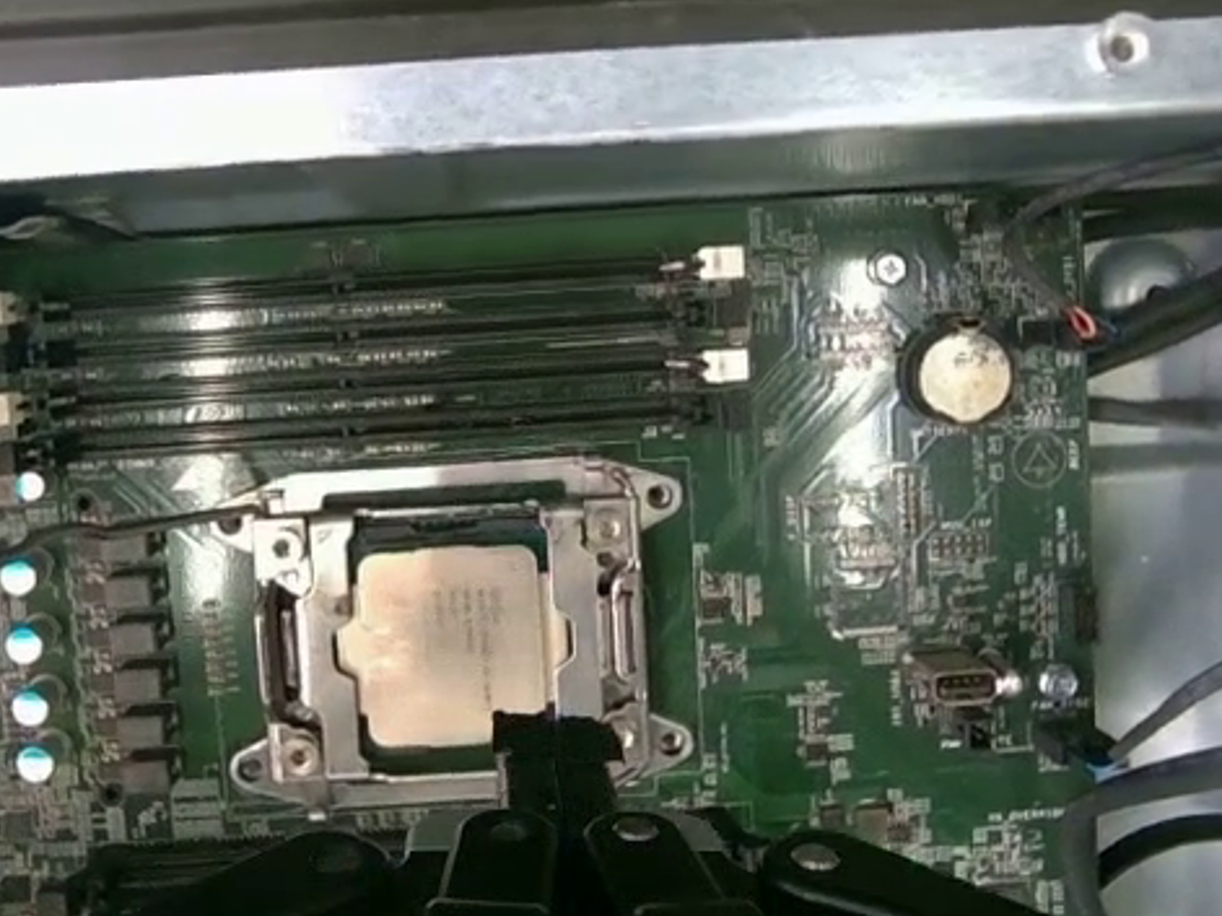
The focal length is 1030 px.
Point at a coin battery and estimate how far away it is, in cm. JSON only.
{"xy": [961, 369], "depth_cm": 22.1}
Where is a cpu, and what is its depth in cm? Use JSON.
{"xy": [450, 647], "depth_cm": 22.2}
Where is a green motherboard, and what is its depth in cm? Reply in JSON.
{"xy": [886, 587], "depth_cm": 23.0}
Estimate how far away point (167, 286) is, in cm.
22.5
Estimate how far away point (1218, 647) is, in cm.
24.6
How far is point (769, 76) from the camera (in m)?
0.075
